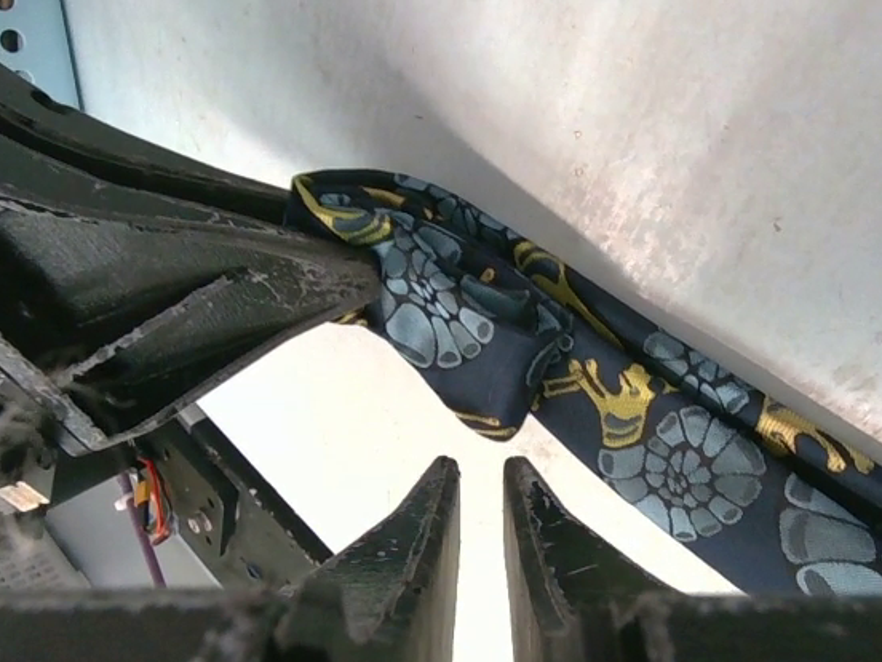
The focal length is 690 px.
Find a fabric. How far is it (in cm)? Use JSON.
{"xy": [798, 518], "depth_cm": 14.5}
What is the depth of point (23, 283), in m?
0.146
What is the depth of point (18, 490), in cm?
14.9
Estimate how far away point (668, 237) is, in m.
0.151
